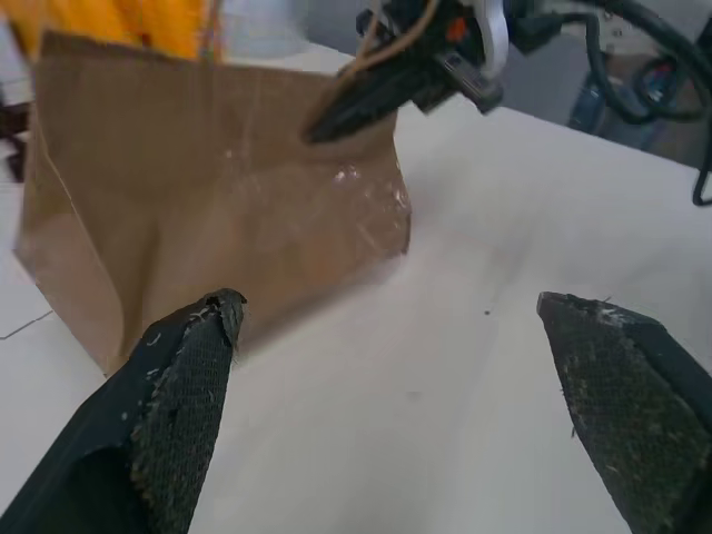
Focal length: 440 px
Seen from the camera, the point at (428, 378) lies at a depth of 11.3in.
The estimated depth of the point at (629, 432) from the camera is 2.8in.
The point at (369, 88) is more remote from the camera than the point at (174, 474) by 6.6in.
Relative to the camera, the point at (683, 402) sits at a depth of 2.4in.
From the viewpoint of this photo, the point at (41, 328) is 10.7in away.
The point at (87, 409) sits 2.4in from the camera.
